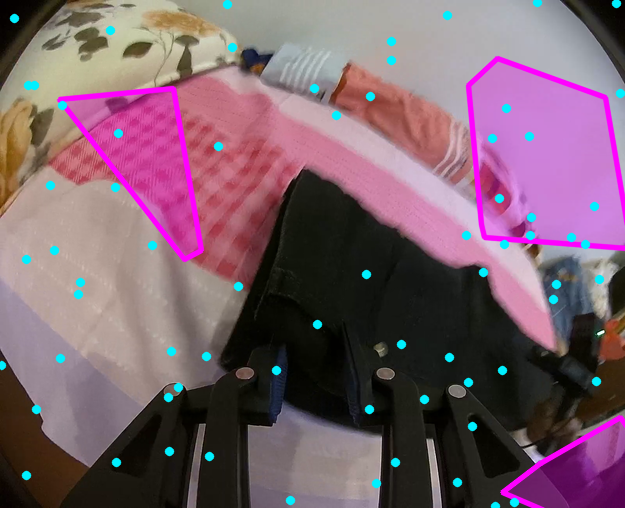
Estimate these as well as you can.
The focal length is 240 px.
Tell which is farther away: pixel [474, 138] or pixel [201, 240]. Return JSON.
{"result": "pixel [474, 138]"}
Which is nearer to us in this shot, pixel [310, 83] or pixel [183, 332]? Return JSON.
{"result": "pixel [183, 332]"}
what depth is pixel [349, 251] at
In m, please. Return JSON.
{"result_m": 0.171}
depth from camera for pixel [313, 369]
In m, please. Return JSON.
{"result_m": 0.124}
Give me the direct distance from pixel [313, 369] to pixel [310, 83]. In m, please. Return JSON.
{"result_m": 0.485}
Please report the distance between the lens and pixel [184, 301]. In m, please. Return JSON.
{"result_m": 0.142}
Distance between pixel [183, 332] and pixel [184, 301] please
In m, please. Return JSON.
{"result_m": 0.025}
